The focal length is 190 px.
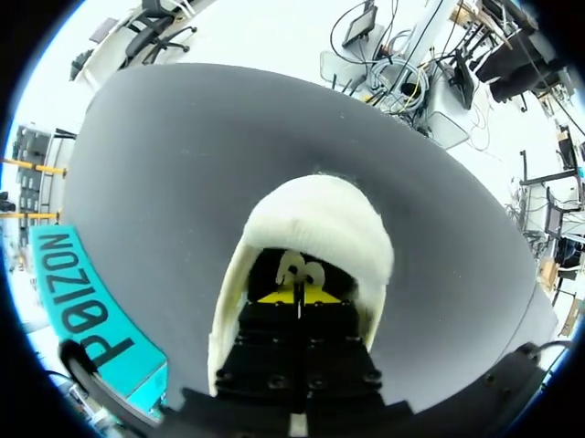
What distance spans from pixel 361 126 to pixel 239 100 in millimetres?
128

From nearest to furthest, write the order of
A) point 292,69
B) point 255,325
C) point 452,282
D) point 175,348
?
point 255,325 < point 452,282 < point 175,348 < point 292,69

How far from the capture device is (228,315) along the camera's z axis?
96 millimetres

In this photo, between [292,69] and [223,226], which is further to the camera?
[292,69]

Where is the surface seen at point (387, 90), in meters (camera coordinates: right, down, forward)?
(0.409, -0.561, 0.664)

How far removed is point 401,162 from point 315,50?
132.7 centimetres

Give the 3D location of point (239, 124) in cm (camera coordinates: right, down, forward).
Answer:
(-5.6, -9.0, 17.1)

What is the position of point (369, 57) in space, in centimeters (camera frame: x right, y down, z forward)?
(31.2, -67.3, 56.6)

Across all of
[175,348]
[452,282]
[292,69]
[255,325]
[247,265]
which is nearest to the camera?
[255,325]

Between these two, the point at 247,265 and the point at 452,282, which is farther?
the point at 452,282

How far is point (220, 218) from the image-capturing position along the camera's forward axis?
170 millimetres

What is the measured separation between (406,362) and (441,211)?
18.0cm

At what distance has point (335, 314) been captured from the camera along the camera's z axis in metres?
0.076

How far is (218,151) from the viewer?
173 mm

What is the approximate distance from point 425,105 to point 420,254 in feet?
2.880

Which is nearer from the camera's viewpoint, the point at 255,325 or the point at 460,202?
the point at 255,325

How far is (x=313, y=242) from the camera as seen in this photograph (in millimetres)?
80

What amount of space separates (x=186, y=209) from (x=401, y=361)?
295 mm

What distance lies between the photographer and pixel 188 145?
0.177 meters

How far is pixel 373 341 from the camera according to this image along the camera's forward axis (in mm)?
154

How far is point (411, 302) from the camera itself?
0.152m

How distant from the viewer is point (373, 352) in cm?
15.4

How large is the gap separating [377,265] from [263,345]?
63 mm
